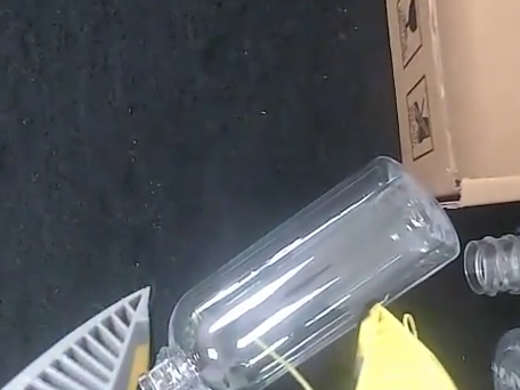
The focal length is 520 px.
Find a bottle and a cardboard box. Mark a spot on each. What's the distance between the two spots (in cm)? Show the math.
Bottle: pixel (375, 235), depth ≈ 15.2 cm
Cardboard box: pixel (487, 35), depth ≈ 19.2 cm
Difference in the image plane ≈ 9.1 cm
Depth difference = 19.2 - 15.2 = 4.0 cm
Distance = √(difference in the image plane² + depth difference²) = √(9.1² + 4.0²) = 9.9 cm
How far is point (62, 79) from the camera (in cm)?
21.4
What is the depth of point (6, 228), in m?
0.215
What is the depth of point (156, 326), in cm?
20.6
